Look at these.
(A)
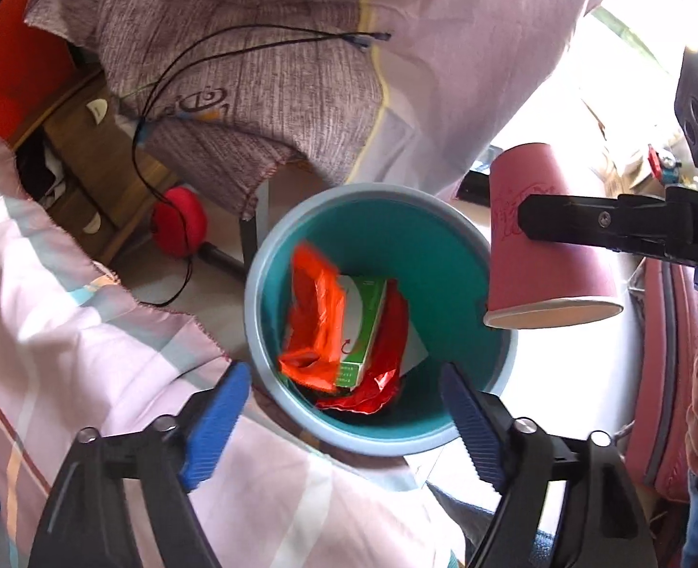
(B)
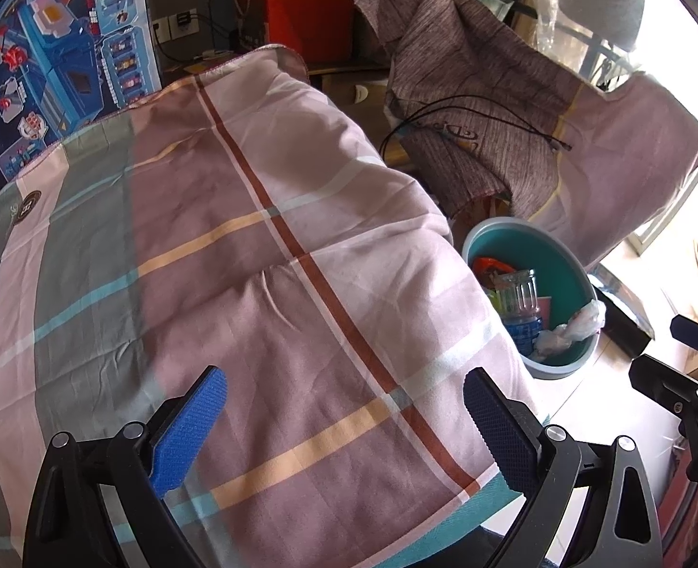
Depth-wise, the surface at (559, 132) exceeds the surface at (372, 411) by 27.0 centimetres.
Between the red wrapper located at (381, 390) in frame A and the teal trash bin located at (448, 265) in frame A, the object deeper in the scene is the teal trash bin.
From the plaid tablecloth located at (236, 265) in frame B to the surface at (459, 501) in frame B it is 23.8 centimetres.
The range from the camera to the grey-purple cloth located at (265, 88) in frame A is 24.2 centimetres.
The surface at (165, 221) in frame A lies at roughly 54.9 centimetres from the camera.
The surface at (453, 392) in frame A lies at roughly 9.9 centimetres from the camera.
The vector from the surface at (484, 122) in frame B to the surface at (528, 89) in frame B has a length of 24.4 centimetres.
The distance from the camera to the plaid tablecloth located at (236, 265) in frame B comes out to 22.9 centimetres.
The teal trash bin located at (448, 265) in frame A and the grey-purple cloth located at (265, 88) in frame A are 26.9 centimetres apart.
